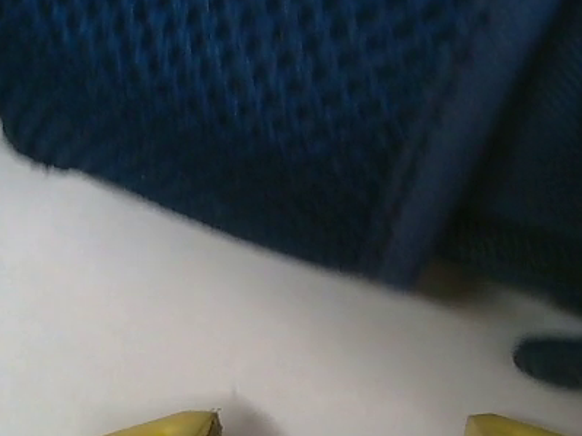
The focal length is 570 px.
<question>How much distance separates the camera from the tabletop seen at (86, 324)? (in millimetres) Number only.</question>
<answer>108</answer>
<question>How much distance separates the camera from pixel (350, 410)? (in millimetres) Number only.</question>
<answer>97</answer>
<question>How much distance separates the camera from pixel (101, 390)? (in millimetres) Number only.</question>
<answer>102</answer>
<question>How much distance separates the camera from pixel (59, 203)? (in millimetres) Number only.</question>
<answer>123</answer>
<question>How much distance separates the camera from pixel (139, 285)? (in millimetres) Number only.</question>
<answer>112</answer>
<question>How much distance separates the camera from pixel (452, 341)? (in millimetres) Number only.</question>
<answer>103</answer>
